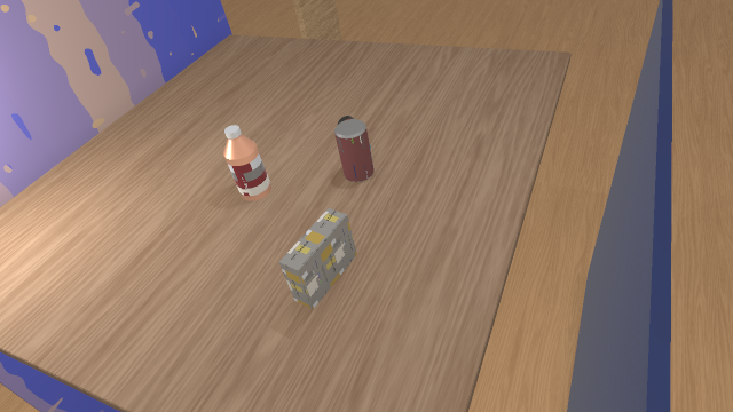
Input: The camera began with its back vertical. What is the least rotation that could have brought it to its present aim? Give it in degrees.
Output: 42
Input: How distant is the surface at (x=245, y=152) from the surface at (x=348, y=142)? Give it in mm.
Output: 208
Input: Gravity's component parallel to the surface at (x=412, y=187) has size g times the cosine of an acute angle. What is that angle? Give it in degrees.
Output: 90
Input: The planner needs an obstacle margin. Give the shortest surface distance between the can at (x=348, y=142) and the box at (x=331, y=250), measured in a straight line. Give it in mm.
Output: 184
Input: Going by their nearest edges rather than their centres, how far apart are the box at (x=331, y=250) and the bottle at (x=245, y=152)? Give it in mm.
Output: 242
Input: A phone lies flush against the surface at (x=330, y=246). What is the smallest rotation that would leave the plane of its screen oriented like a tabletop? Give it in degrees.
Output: 90
